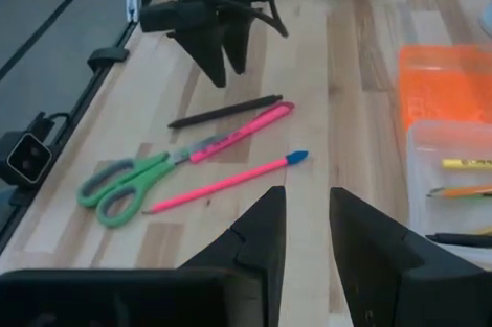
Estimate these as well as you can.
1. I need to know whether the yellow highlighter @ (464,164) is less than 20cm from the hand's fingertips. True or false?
False
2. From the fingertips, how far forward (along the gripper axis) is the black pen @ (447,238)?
14.6cm
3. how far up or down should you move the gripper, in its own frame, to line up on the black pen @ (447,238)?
Down: 12.4cm
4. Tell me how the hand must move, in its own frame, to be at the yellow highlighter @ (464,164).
Right: 17.8cm, down: 8.5cm and forward: 21.5cm
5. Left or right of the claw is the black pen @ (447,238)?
Right
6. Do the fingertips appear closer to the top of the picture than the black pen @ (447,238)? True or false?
True
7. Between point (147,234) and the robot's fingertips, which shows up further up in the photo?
The robot's fingertips
